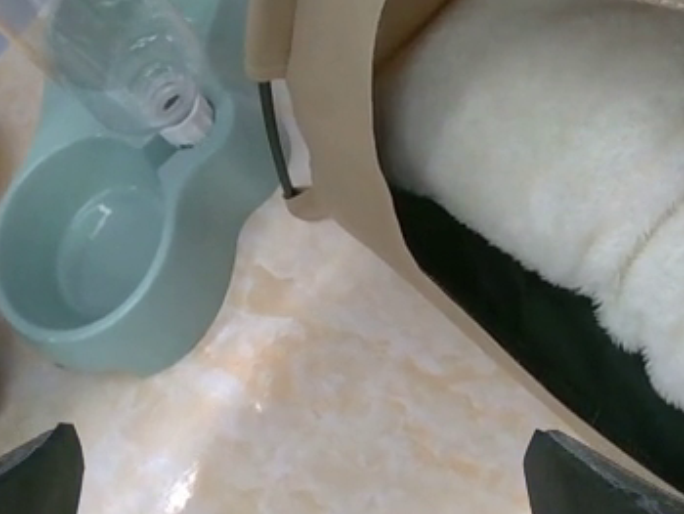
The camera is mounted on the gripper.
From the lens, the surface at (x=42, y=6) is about 34 centimeters away.
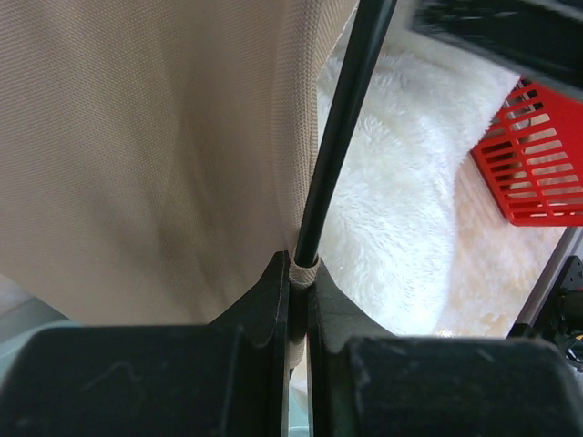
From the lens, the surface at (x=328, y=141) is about 8 centimeters away.
